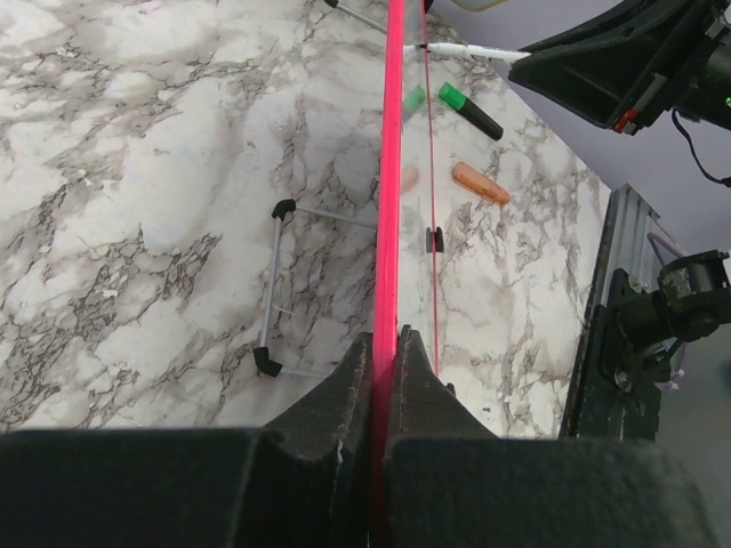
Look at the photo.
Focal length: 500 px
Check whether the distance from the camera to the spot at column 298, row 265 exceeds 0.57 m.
No.
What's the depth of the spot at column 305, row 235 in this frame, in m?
0.442 m.
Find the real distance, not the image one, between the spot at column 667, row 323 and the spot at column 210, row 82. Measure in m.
0.557 m.
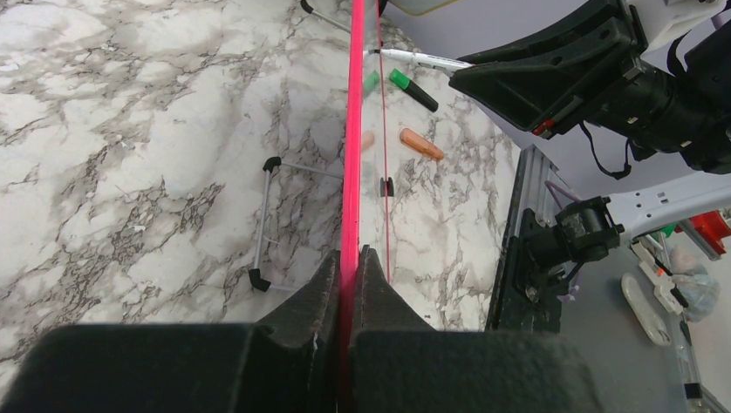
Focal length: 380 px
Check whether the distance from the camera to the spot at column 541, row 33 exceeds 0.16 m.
Yes.
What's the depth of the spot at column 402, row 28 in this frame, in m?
0.794 m.
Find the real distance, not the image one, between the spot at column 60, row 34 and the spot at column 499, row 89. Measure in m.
0.414 m.
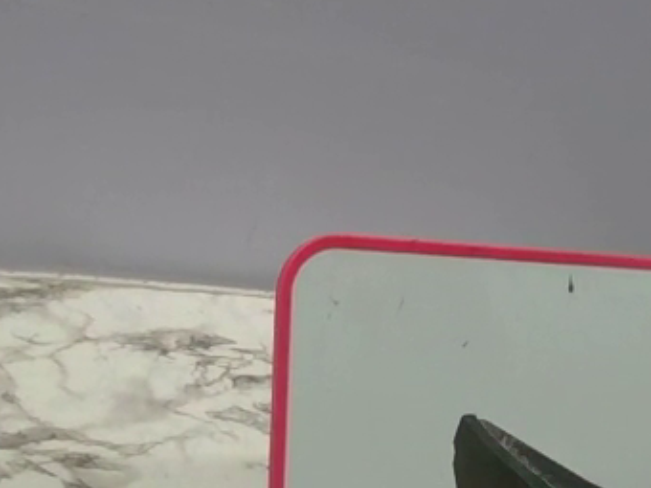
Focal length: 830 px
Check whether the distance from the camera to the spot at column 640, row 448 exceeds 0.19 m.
Yes.
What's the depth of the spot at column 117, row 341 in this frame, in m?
0.667 m.
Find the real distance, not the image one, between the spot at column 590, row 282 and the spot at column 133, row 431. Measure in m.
0.342 m.
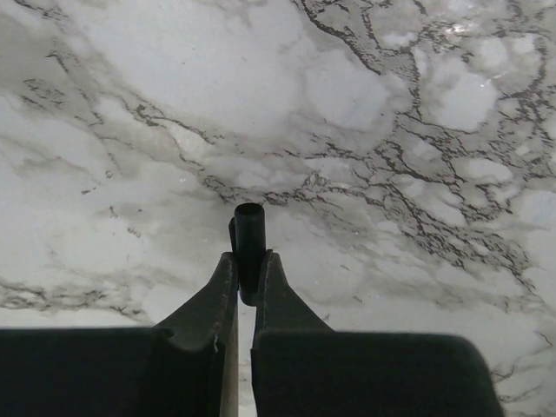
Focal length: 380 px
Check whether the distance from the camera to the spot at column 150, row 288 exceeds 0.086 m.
Yes.
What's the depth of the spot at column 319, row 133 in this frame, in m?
0.145 m.
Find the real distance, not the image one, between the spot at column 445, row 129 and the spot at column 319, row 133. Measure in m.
0.049 m.
